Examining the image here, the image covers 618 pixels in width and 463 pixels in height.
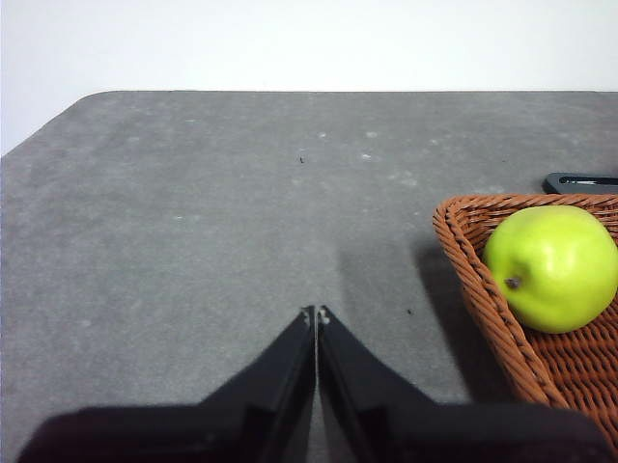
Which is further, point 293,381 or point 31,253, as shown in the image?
point 31,253

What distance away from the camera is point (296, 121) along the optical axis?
617mm

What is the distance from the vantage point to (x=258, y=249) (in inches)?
14.12

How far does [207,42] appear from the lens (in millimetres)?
683

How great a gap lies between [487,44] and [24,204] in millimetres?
684

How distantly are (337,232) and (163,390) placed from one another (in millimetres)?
192

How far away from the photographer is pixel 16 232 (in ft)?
1.228

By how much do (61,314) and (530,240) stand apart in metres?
0.296

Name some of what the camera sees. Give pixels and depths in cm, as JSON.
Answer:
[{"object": "green apple", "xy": [551, 266], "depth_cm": 23.1}, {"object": "basket", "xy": [472, 281], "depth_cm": 23.0}]

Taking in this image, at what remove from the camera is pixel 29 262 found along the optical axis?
0.340 metres

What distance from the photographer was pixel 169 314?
11.63 inches

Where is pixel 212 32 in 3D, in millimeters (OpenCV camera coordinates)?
(-158, -307, 675)

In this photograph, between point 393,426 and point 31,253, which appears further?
point 31,253

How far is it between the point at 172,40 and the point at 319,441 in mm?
645

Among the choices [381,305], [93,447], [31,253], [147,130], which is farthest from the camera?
[147,130]

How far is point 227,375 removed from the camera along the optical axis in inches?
10.03

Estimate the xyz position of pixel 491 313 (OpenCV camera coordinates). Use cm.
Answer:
(8.4, 3.9, 21.0)

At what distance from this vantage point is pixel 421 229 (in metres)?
0.389
